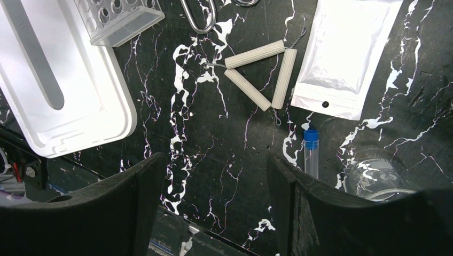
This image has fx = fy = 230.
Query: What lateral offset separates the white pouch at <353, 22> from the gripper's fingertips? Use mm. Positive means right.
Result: 110
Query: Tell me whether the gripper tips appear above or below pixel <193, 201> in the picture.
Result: above
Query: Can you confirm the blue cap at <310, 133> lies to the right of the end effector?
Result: yes
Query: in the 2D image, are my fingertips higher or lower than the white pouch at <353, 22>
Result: lower
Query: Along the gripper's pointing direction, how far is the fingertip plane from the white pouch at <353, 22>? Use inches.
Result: 3.9
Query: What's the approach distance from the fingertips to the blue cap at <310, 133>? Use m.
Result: 0.050
